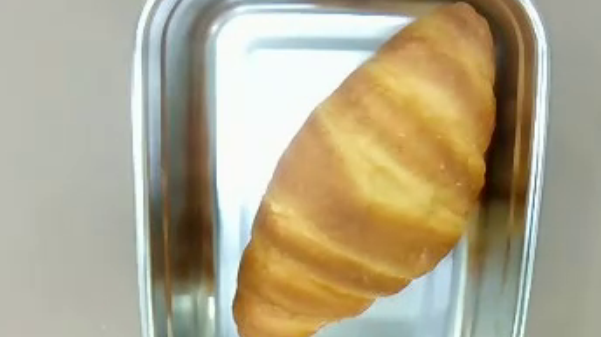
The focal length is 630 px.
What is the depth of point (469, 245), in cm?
24.2
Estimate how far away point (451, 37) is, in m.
0.20
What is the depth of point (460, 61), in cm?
19.5
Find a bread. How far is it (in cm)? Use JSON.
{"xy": [373, 199], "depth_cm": 19.9}
